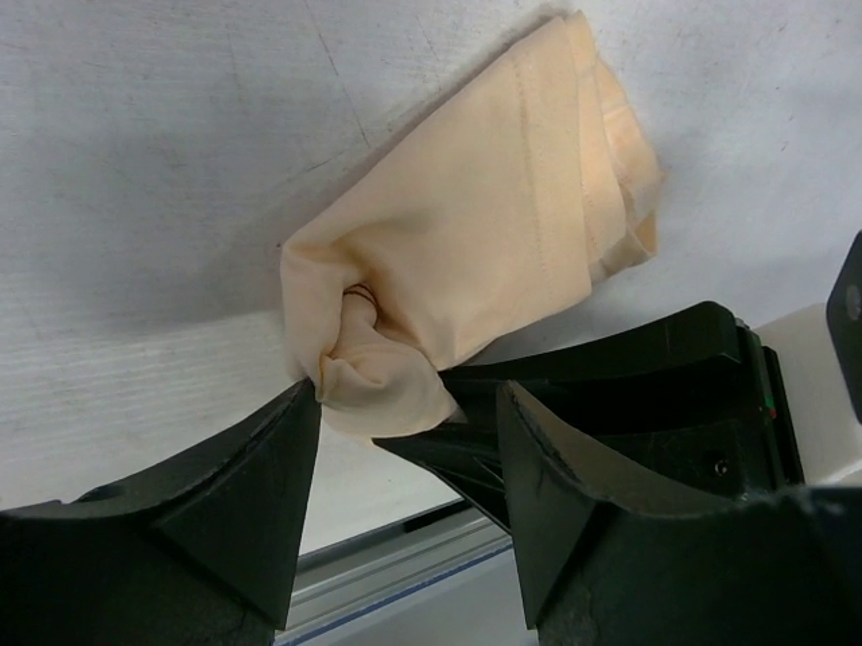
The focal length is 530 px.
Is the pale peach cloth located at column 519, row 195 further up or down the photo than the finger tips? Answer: up
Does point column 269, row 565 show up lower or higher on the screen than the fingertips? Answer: lower
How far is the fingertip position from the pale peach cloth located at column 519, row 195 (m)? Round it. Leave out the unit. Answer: 0.08
